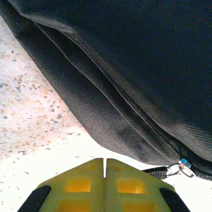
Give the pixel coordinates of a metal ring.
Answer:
(177, 168)

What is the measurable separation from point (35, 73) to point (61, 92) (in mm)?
28

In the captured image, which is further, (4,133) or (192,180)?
(192,180)

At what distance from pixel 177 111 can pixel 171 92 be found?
1.7cm

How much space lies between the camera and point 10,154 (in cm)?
12.2

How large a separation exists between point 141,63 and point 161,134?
49mm

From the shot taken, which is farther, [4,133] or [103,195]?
[4,133]

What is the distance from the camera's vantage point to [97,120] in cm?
11.9

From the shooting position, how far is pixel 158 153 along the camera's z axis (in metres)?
0.110

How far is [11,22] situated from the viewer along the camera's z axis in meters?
0.115

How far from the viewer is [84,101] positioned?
0.117m

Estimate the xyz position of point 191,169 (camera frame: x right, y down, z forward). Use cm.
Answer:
(5.0, 3.7, 10.0)

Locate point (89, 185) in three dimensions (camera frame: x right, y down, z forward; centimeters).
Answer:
(-0.7, 3.2, 7.0)

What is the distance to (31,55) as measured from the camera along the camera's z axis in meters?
0.118

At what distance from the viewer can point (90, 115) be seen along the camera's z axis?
11.9 centimetres

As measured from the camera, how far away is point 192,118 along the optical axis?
0.096 meters

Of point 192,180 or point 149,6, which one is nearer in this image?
point 149,6

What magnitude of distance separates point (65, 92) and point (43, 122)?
0.104 ft
